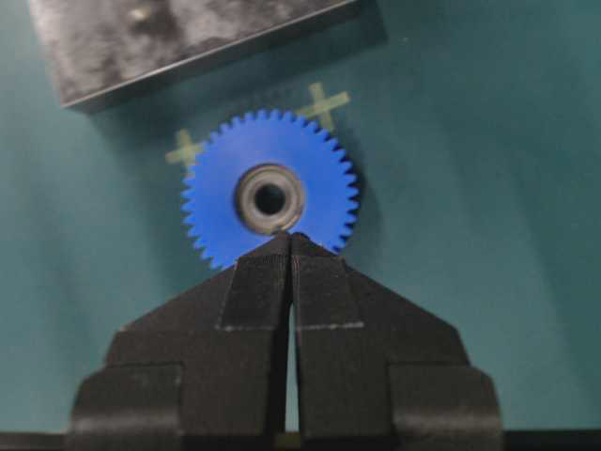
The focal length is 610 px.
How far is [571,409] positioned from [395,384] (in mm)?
252

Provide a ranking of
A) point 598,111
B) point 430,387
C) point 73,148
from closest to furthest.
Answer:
point 430,387, point 598,111, point 73,148

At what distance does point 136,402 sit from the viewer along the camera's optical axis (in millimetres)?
78

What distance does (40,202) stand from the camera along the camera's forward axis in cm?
31.7

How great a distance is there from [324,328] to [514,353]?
0.744 feet

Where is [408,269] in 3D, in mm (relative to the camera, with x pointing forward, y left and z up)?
(297, -55, -17)

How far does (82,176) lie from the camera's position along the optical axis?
12.35 inches

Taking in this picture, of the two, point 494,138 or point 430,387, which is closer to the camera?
point 430,387

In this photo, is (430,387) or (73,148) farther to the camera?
(73,148)

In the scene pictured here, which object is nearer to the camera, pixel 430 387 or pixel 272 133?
pixel 430 387

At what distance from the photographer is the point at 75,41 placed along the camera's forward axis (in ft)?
0.941

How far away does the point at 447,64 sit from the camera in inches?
11.48

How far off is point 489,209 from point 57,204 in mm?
217

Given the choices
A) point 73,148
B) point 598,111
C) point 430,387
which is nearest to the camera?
point 430,387

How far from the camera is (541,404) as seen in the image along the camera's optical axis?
0.961ft

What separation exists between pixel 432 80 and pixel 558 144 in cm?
6.6

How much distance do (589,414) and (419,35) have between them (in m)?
0.199

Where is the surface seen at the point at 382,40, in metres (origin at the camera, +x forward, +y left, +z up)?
(0.295, -0.042, 0.093)

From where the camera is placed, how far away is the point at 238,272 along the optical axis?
11.9 cm

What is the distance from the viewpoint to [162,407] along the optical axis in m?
0.078

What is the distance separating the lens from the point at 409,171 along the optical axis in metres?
0.295

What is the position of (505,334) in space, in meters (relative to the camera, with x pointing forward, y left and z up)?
(0.293, -0.100, -0.048)
